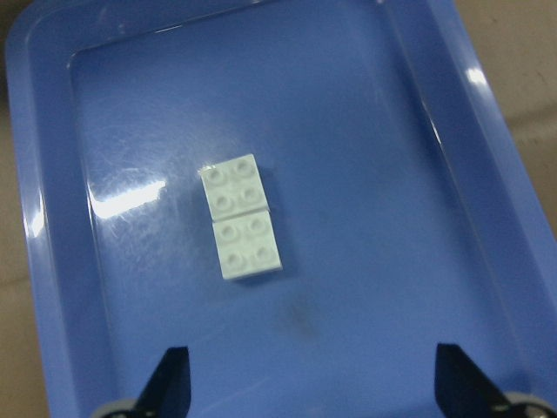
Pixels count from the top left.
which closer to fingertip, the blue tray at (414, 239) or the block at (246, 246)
the block
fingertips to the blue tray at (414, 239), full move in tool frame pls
right by 66 mm / up by 32 mm / forward by 79 mm
